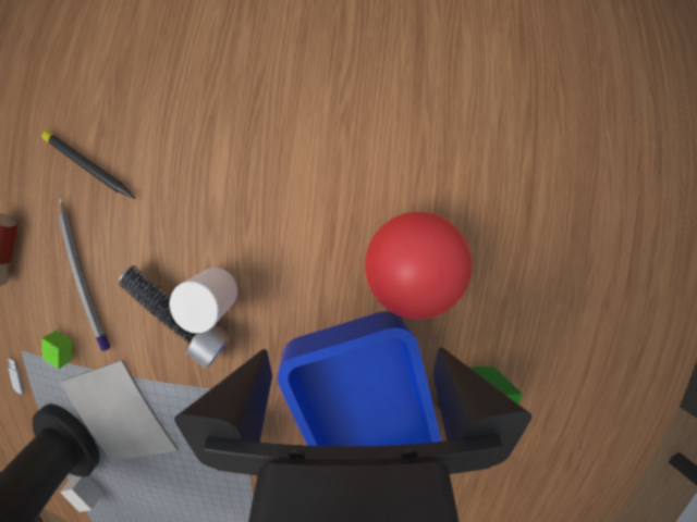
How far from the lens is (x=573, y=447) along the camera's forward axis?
0.290m

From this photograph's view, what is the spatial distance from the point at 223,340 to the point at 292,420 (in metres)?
0.094

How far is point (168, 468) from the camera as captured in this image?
0.829 ft

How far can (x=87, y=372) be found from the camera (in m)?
0.228

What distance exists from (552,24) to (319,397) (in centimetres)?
39.0

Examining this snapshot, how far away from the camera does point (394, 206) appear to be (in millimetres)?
230

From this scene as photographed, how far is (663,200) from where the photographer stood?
0.250 m

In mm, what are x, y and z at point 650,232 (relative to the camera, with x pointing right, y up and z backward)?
(324, 31, -254)

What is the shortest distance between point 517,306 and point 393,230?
14.4 centimetres

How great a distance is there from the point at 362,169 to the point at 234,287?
0.397 feet

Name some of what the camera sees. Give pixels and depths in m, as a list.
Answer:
- block (57,349): 0.204 m
- cylinder (203,299): 0.182 m
- pencil (82,278): 0.213 m
- tile (118,412): 0.236 m
- pen (86,164): 0.198 m
- tray (358,384): 0.247 m

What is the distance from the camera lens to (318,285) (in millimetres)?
235

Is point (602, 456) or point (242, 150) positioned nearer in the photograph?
point (242, 150)

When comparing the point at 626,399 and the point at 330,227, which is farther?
the point at 626,399

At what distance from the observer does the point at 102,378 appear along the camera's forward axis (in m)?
0.230

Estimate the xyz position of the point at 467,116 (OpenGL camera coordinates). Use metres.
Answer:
(0.089, 0.108, -0.224)

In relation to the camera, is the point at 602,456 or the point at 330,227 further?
the point at 602,456

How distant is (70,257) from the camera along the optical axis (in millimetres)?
207
